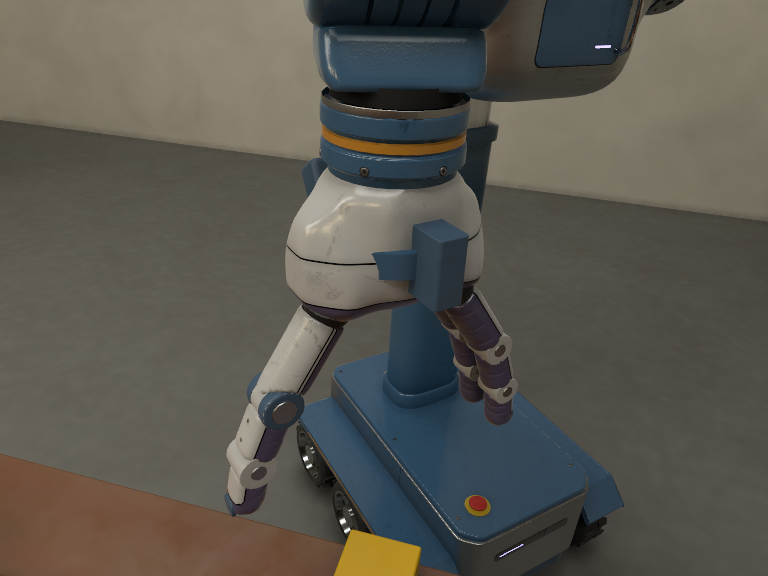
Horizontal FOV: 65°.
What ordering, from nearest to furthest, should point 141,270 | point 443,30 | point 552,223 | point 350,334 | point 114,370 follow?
point 443,30, point 114,370, point 350,334, point 141,270, point 552,223

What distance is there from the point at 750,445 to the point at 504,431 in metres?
0.869

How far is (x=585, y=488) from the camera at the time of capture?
3.857 ft

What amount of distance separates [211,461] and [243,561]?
1184 millimetres

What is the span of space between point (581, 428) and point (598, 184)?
202.1 centimetres

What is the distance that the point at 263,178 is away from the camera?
3.414 m

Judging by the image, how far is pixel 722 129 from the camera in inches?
120.99

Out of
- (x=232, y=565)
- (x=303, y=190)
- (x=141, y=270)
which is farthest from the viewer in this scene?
(x=303, y=190)

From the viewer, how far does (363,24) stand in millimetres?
220

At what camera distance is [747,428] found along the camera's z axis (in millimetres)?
1740

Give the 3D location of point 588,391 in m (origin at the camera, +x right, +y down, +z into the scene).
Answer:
(0.629, 0.318, 1.854)

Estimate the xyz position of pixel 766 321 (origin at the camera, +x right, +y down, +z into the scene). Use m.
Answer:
(1.450, 0.127, 2.285)

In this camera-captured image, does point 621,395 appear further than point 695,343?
No

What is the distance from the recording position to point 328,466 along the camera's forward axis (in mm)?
1276

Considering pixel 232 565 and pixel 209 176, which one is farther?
pixel 209 176

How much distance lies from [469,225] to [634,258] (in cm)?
269.6

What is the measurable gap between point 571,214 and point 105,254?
2.252 meters

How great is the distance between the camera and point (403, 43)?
0.212m

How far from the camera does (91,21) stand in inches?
145.19

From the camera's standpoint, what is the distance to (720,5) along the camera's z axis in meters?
2.837

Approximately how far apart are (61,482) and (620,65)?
0.861m

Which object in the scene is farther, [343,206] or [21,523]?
[21,523]

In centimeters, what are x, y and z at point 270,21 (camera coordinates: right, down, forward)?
(-64.2, -150.7, 340.9)
